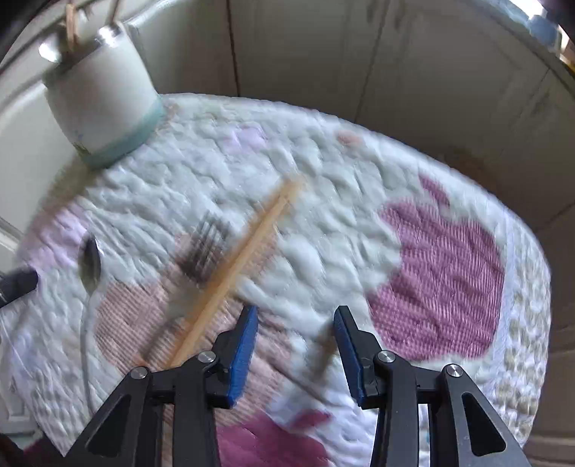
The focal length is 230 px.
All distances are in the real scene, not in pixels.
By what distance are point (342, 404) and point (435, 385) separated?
0.193 ft

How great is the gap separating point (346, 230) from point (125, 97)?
20.9 cm

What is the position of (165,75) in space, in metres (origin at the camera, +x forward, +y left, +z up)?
(0.435, 0.309, 0.413)

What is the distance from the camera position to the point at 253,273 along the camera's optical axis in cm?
12.9

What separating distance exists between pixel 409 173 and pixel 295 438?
191mm

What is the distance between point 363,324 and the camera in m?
0.117

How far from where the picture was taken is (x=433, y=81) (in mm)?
455

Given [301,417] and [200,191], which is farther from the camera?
[200,191]

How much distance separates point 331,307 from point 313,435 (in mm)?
74

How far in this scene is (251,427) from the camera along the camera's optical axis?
91mm

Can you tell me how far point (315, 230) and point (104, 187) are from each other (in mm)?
187

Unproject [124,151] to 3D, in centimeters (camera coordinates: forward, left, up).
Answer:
(17.0, 15.1, 8.0)

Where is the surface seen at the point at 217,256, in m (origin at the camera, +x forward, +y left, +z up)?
(0.131, 0.040, -0.013)

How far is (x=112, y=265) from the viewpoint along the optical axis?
0.128 meters

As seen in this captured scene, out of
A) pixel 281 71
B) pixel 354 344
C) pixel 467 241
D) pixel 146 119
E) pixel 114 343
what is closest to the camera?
pixel 354 344

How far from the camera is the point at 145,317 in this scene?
0.375 feet

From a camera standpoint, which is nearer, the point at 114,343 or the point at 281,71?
the point at 114,343

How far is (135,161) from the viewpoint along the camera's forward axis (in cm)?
17.0

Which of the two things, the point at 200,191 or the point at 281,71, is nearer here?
the point at 200,191

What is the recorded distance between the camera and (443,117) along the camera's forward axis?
534mm

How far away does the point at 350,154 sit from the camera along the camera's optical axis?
16.4cm

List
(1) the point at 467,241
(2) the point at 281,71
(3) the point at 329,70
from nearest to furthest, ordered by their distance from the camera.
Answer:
1. (1) the point at 467,241
2. (3) the point at 329,70
3. (2) the point at 281,71

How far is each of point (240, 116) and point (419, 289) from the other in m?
0.193
